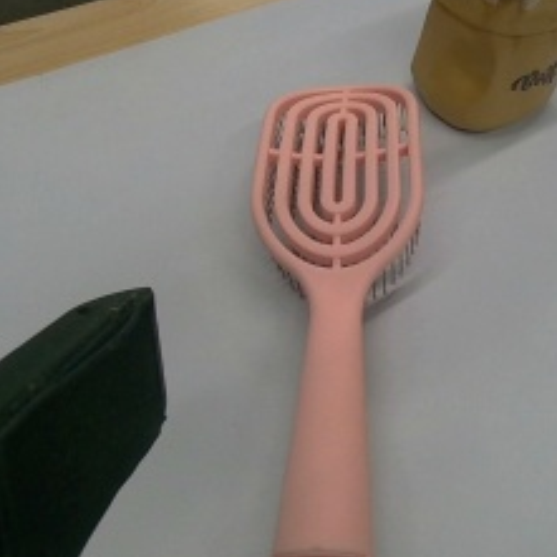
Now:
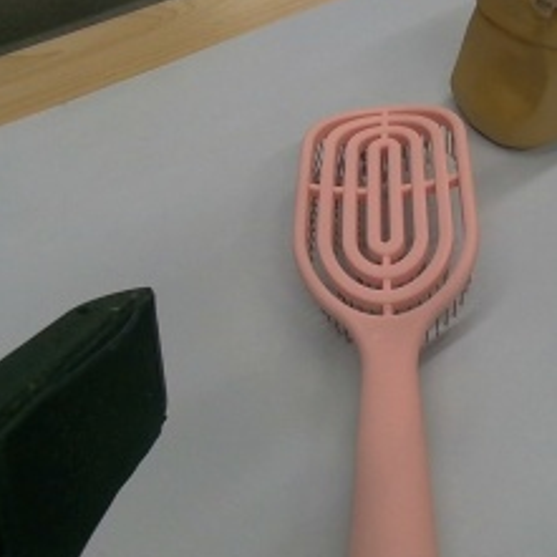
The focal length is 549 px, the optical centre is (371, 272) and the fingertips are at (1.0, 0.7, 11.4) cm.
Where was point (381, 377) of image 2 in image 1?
[326, 326]
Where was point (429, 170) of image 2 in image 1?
[382, 140]
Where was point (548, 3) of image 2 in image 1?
out of view
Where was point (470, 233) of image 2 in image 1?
[415, 195]
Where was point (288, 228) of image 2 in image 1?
[249, 192]
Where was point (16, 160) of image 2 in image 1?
out of view
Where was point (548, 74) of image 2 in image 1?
[496, 59]
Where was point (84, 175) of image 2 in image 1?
[56, 141]
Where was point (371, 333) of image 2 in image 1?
[320, 284]
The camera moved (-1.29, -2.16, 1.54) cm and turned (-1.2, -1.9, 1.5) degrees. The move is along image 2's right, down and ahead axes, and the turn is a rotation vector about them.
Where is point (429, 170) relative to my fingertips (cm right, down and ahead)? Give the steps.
Same point in image 1: (382, 140)
Lens distortion: small
With the camera's turn undone = (382, 140) rotated by (1.2, 1.9, -1.5) degrees = (397, 127)
Shift in y = 127 − 170 = -43 px
Pixels from centre = 127 − 272 = -145 px
Depth = (focal length × move down − pixels from centre × move ahead) ÷ shift = (549 × (-2.16) − (-145) × 1.54) ÷ (-43) = (-1185.84 − (-223.3)) ÷ (-43) = -962.54 ÷ (-43) = 22.4 cm
Right of the camera = (x − centre x) × depth ÷ focal length = (429 − 371) × 22.4 ÷ 549 = 2.4 cm
Down from the camera = (y − centre y) × depth ÷ focal length = (170 − 272) × 22.4 ÷ 549 = -4.2 cm
Offset = (right, down, depth) − fingertips = (2.4, -4.2, 22.4) − (1.0, 0.7, 11.4) = (1.4, -4.9, 11.0) cm
Between the fingers? no
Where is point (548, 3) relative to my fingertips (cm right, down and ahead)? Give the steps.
Same point in image 1: out of view, so can't triangulate
Estimated depth ≈ 21.8 cm
Right of the camera = (x − centre x) × depth ÷ focal length = (548 − 371) × 21.8 ÷ 549 = 7.0 cm
Down from the camera = (y − centre y) × depth ÷ focal length = (3 − 272) × 21.8 ÷ 549 = -10.7 cm
Offset = (right, down, depth) − fingertips = (7.0, -10.7, 21.8) − (1.0, 0.7, 11.4) = (6.0, -11.4, 10.4) cm
Between the fingers? no
